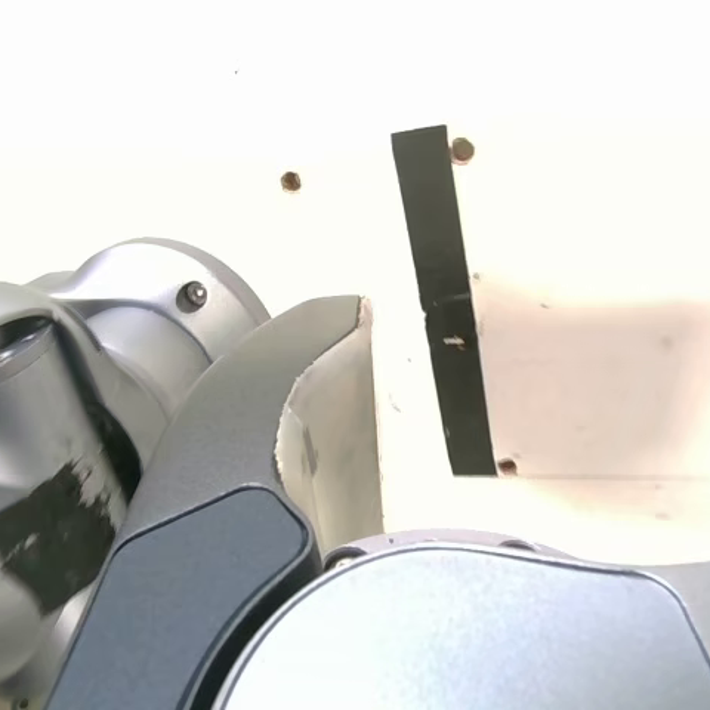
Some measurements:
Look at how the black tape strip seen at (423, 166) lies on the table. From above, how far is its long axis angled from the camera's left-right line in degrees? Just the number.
77

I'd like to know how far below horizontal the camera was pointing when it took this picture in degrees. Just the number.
58

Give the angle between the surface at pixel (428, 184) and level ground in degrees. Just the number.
0

